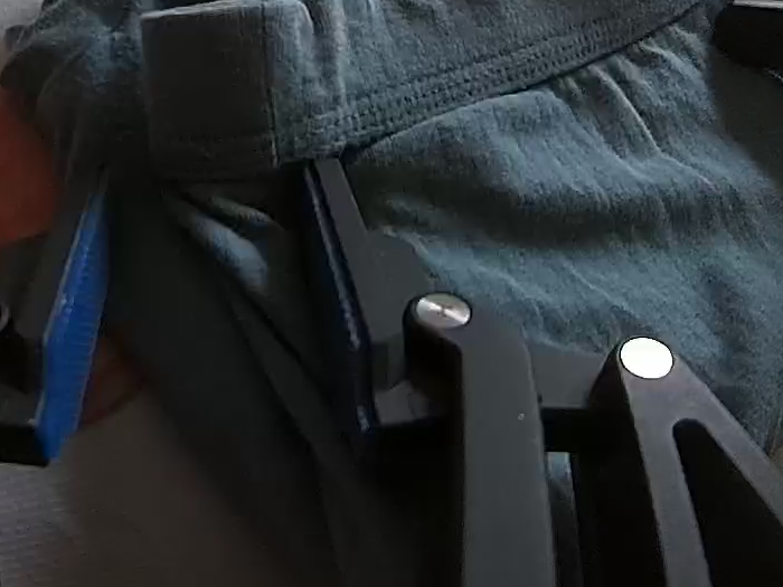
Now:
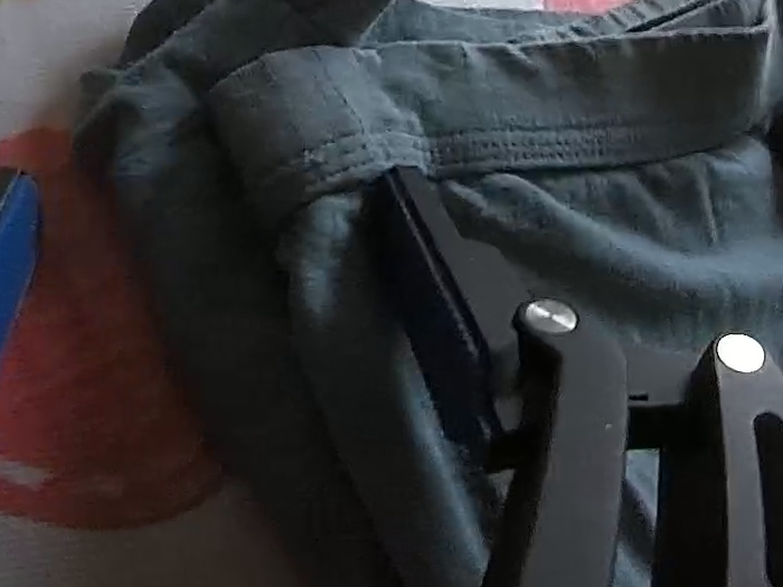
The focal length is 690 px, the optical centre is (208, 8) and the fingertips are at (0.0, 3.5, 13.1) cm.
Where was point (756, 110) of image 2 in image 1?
[670, 1]
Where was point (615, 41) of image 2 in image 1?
out of view
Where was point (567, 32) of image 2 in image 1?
out of view
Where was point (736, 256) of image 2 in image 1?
[671, 160]
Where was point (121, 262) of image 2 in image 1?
[46, 183]
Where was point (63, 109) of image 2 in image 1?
out of view
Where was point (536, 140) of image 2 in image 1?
[443, 84]
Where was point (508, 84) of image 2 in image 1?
[409, 30]
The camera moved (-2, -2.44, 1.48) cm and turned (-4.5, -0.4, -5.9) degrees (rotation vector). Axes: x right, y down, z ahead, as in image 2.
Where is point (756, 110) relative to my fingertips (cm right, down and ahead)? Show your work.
In image 1: (670, 1)
Lens distortion: too large to triangulate
Depth ~ 13.6 cm
Right of the camera ~ 14.3 cm
Down from the camera ~ 2.7 cm
Offset = (right, down, depth) - fingertips = (14.3, 2.7, 13.6) - (0.0, 3.5, 13.1) = (14.3, -0.8, 0.5) cm
Is that point where the fingertips would close? no
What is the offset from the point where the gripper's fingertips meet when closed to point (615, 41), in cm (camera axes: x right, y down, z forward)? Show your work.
In image 1: out of view, so can't triangulate
Depth ~ 13.5 cm
Right of the camera ~ 9.1 cm
Down from the camera ~ 0.8 cm
Offset = (right, down, depth) - fingertips = (9.1, 0.8, 13.5) - (0.0, 3.5, 13.1) = (9.1, -2.7, 0.4) cm
Is that point where the fingertips would close? no
